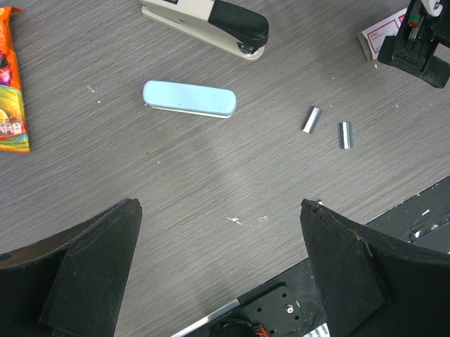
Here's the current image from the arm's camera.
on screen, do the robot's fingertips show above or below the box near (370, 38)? Below
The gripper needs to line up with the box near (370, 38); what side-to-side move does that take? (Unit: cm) Right: 19.4cm
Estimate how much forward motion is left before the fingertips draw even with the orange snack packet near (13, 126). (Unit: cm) 15.7cm
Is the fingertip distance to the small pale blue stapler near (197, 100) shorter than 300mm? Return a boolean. True
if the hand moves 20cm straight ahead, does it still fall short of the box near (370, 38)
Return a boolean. True
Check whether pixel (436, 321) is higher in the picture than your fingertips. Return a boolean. False
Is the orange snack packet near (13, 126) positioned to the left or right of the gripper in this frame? Left
